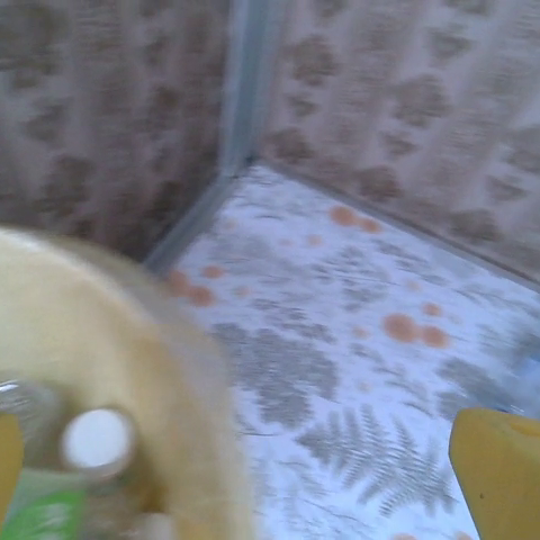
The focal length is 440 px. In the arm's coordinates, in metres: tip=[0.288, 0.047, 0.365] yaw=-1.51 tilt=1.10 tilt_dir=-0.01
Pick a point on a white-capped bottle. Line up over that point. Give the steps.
White-capped bottle: pixel (99, 439)
Where the gripper would land: below the image
Gap right in the image ~ -0.060 m
Gap up in the image ~ 0.050 m
Image right, in the arm's axes = (cos(yaw), sin(yaw)) = (cos(-1.51), sin(-1.51)) = (0.061, -0.998)
Image up, in the arm's axes = (-sin(yaw), cos(yaw)) = (0.998, 0.061)
Move = gap right * image right + gap up * image up = -0.060 * (0.061, -0.998) + 0.050 * (0.998, 0.061) = (0.046, 0.063) m
Target = tip + move = (0.288, 0.047) + (0.046, 0.063) = (0.334, 0.110) m
Distance to move = sqrt(0.046**2 + 0.063**2) = 0.078 m
Lined up already (within 0.02 m)? 0.078 >= 0.02, so no
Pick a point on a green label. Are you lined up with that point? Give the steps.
Green label: pixel (42, 506)
Where the gripper would land: below the image
Gap right in the image ~ -0.083 m
Gap up in the image ~ 0.010 m
Image right, in the arm's axes = (cos(yaw), sin(yaw)) = (cos(-1.51), sin(-1.51)) = (0.061, -0.998)
Image up, in the arm's axes = (-sin(yaw), cos(yaw)) = (0.998, 0.061)
Move = gap right * image right + gap up * image up = -0.083 * (0.061, -0.998) + 0.010 * (0.998, 0.061) = (0.005, 0.083) m
Target = tip + move = (0.288, 0.047) + (0.005, 0.083) = (0.293, 0.130) m
Distance to move = sqrt(0.005**2 + 0.083**2) = 0.083 m
Lined up (within 0.02 m)? 0.083 >= 0.02, so no
